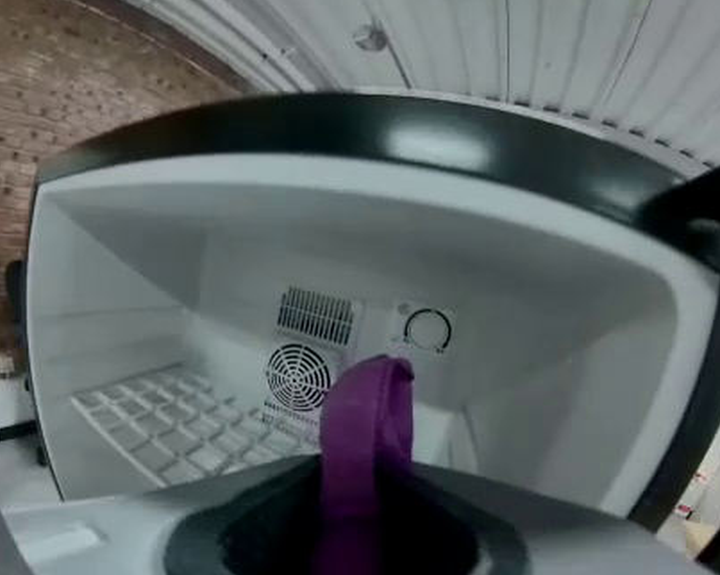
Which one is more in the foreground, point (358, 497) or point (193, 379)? point (358, 497)
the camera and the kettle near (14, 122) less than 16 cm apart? Not in view.
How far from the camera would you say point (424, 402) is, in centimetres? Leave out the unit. 22.9
